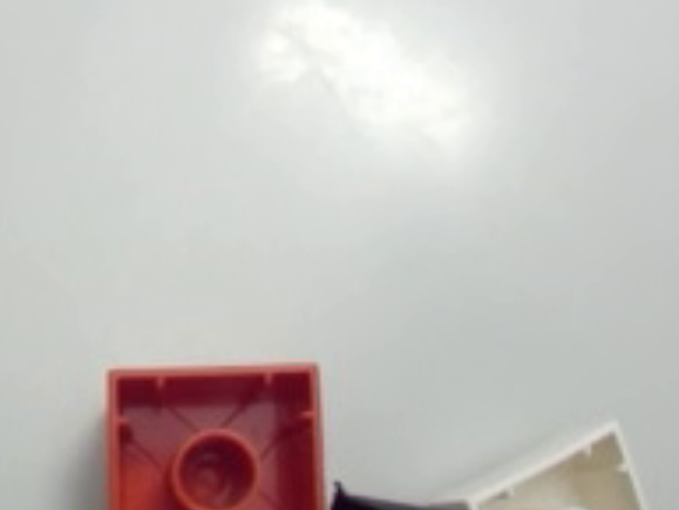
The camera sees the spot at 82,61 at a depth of 15.1 centimetres.
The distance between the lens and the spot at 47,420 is 12.8 centimetres.
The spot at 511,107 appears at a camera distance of 17.1 centimetres.
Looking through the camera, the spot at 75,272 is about 13.8 centimetres away.
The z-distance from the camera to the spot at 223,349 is 14.0 centimetres.
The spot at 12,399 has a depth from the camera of 12.8 centimetres.
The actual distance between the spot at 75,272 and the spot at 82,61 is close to 4.5 centimetres.
